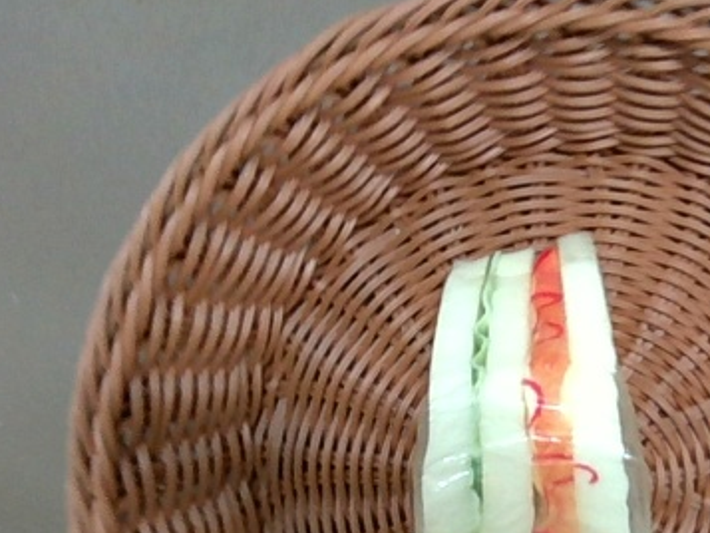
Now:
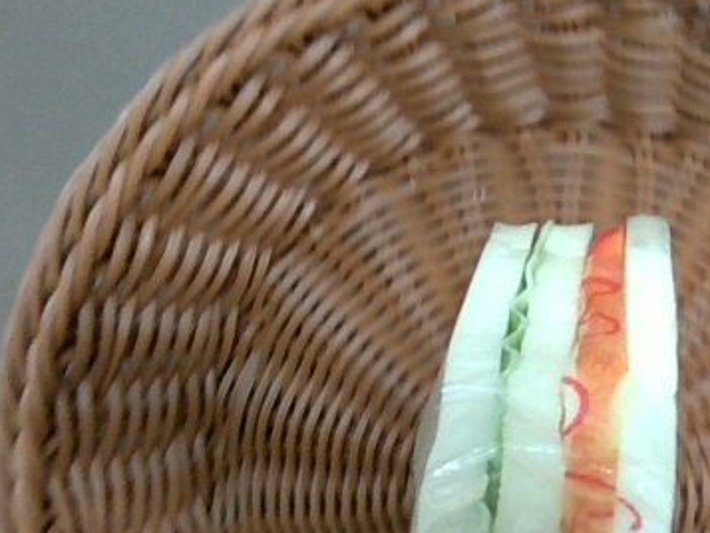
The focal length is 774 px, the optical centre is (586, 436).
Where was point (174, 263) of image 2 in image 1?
[202, 332]
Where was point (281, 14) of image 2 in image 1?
[265, 105]
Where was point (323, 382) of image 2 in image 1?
[345, 417]
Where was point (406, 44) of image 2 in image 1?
[374, 111]
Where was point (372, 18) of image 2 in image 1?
[342, 94]
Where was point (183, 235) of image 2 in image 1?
[207, 307]
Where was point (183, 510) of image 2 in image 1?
out of view
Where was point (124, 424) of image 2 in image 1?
[179, 479]
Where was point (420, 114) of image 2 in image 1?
[394, 168]
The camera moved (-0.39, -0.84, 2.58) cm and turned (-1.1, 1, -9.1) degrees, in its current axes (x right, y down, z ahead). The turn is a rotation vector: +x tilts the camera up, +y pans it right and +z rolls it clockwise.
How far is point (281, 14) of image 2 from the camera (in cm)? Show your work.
In image 1: (265, 105)
Lens distortion: small
With the camera's turn undone = (265, 105) rotated by (1.1, -1, 9.1) degrees = (305, 36)
Shift in x = 305 - 281 = 24 px
Pixels from centre = 305 - 586 = -281 px
Depth = (focal length × move right - pixels from centre × move ahead) / shift = (774 × (-0.39) - (-281) × 2.58) / 24 = (-301.86 - (-724.98)) / 24 = 423.12 / 24 = 17.6 cm
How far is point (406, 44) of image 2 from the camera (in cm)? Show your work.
In image 1: (374, 111)
Lens distortion: small
With the camera's turn undone = (374, 111) rotated by (1.1, -1, 9.1) degrees = (414, 61)
Shift in y = 61 - 44 = 17 px
Pixels from centre = 61 - 436 = -375 px
Depth = (focal length × move down - pixels from centre × move ahead) / shift = (774 × (-0.84) - (-375) × 2.58) / 17 = (-650.16 - (-967.5)) / 17 = 317.34 / 17 = 18.7 cm
